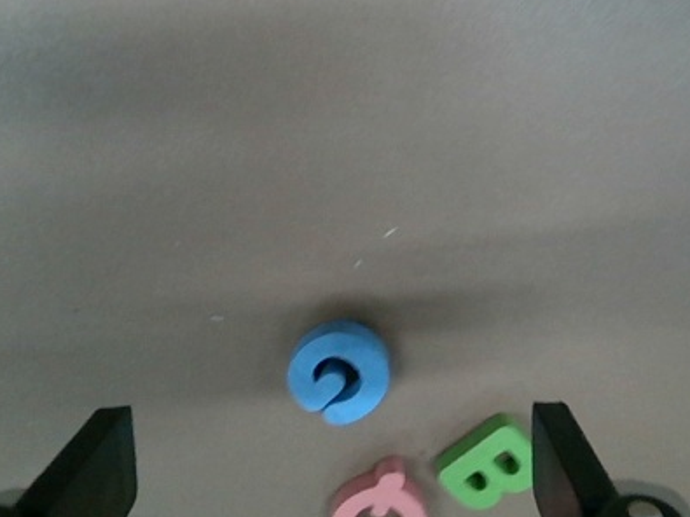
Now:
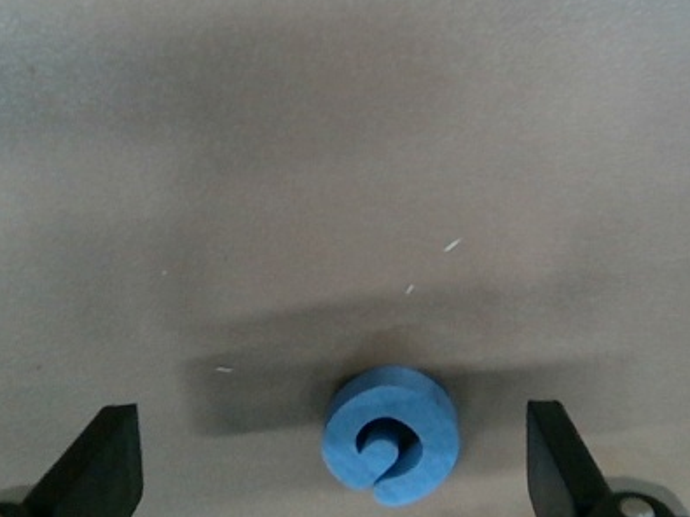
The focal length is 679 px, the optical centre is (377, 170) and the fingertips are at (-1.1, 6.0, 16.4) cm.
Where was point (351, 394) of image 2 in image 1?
[311, 338]
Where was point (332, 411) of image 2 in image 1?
[297, 349]
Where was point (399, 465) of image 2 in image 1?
[343, 393]
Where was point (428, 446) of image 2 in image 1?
[366, 379]
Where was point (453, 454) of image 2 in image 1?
[384, 387]
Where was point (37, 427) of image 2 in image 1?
[70, 356]
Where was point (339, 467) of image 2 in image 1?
[300, 393]
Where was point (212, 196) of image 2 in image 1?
[209, 181]
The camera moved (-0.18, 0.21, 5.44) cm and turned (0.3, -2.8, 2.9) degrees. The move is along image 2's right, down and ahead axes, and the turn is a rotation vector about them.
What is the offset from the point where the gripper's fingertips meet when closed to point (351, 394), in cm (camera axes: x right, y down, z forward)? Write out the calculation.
Match in image 1: (311, 338)
Lens distortion: small
With the camera's turn undone = (311, 338) rotated by (-0.3, 2.8, -2.9) degrees = (353, 344)
Shift in y = 344 − 394 = -50 px
Pixels from centre = 344 − 170 = 174 px
Depth = (focal length × move down − pixels from centre × move ahead) ÷ shift = (679 × 0.21 − 174 × 5.44) ÷ (-50) = (142.59 − 946.56) ÷ (-50) = -803.97 ÷ (-50) = 16.1 cm
Right of the camera = (x − centre x) × depth ÷ focal length = (351 − 377) × 16.1 ÷ 679 = -0.6 cm
Down from the camera = (y − centre y) × depth ÷ focal length = (394 − 170) × 16.1 ÷ 679 = 5.3 cm
Offset = (right, down, depth) − fingertips = (-0.6, 5.3, 16.1) − (-1.1, 6.0, 16.4) = (0.5, -0.7, -0.3) cm
Is that point where the fingertips would close? yes
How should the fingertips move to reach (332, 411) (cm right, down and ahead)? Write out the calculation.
Match in image 1: (297, 349)
Lens distortion: small
With the camera's turn undone = (297, 349) rotated by (-0.3, 2.8, -2.9) degrees = (340, 355)
Shift in y = 355 − 411 = -56 px
Pixels from centre = 355 − 170 = 185 px
Depth = (focal length × move down − pixels from centre × move ahead) ÷ shift = (679 × 0.21 − 185 × 5.44) ÷ (-56) = (142.59 − 1006.4) ÷ (-56) = -863.81 ÷ (-56) = 15.4 cm
Right of the camera = (x − centre x) × depth ÷ focal length = (332 − 377) × 15.4 ÷ 679 = -1.0 cm
Down from the camera = (y − centre y) × depth ÷ focal length = (411 − 170) × 15.4 ÷ 679 = 5.5 cm
Offset = (right, down, depth) − fingertips = (-1.0, 5.5, 15.4) − (-1.1, 6.0, 16.4) = (0.1, -0.5, -1.0) cm
Is that point where the fingertips would close? yes
